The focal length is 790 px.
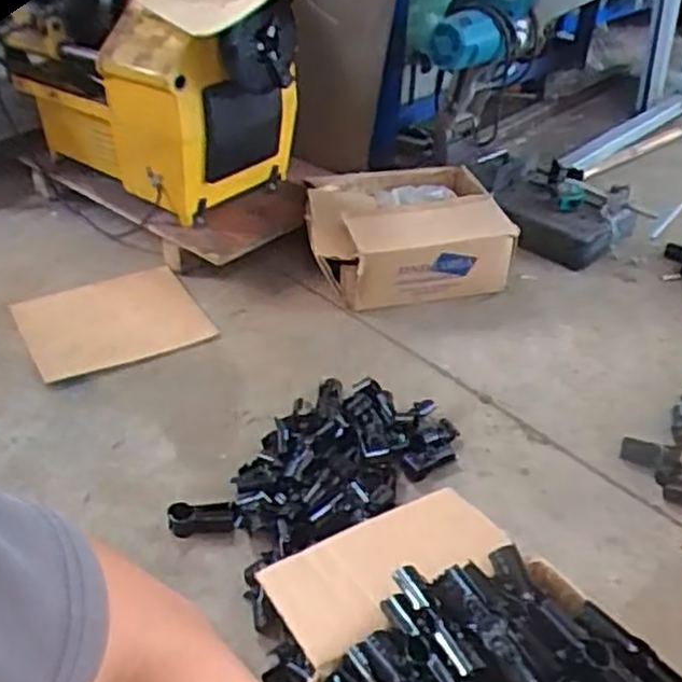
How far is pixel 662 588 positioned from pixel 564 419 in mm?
315

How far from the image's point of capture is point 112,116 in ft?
5.19

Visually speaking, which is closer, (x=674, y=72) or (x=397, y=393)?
(x=397, y=393)

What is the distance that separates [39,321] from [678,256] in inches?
50.00

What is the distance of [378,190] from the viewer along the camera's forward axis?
1622mm

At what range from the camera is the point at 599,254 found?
162.9 cm

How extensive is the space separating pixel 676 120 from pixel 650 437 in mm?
1340

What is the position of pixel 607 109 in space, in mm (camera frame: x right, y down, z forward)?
(752, -655, 2228)

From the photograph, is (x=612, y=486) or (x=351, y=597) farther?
(x=612, y=486)

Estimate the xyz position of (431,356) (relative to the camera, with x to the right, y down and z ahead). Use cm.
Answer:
(15.5, 2.6, 134.6)

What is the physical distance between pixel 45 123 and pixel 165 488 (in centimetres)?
109.0

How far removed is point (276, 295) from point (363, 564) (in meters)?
0.80

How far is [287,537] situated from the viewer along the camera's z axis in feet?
3.31

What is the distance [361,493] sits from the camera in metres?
1.03

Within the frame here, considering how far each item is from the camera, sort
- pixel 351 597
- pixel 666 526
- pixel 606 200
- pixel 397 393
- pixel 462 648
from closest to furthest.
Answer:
pixel 462 648 → pixel 351 597 → pixel 666 526 → pixel 397 393 → pixel 606 200

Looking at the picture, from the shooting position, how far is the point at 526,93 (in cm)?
241.8

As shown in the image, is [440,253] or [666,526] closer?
[666,526]

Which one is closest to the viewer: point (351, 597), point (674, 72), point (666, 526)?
point (351, 597)

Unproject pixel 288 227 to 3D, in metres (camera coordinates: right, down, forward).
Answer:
(-0.107, -0.230, 1.600)

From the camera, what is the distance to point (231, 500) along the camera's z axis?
106.3 cm

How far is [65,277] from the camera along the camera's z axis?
5.432 feet

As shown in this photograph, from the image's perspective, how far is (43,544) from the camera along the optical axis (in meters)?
0.31

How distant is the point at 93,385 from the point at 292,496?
440 mm
